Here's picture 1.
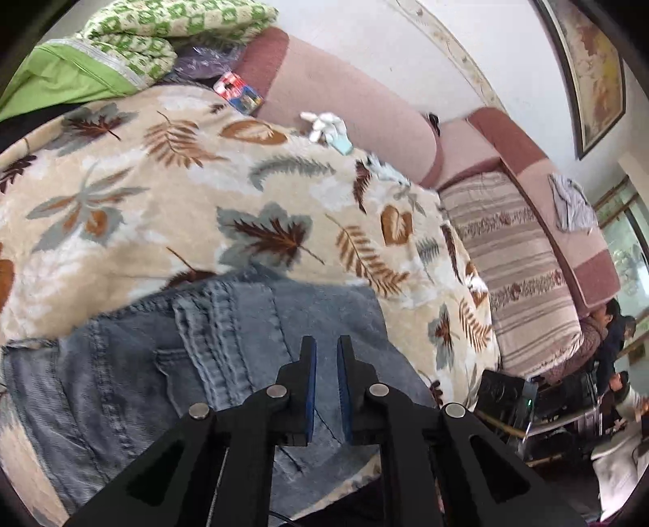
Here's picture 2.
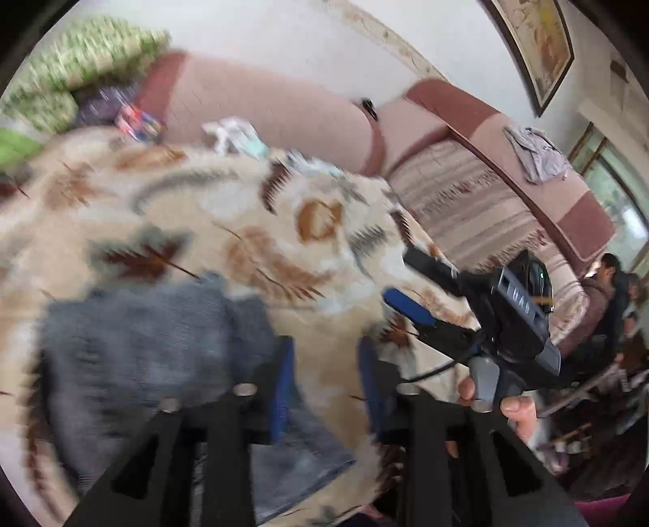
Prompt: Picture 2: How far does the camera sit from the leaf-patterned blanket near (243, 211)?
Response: 15.2 in

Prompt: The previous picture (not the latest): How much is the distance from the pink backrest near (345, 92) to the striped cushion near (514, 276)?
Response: 29.0 in

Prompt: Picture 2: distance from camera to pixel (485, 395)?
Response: 6.1 in

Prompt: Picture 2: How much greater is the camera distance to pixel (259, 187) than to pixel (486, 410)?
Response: 14.9 in

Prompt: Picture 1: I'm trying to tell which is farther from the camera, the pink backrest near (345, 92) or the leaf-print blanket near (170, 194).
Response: The pink backrest

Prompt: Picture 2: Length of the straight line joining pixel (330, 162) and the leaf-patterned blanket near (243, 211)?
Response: 16.8 in

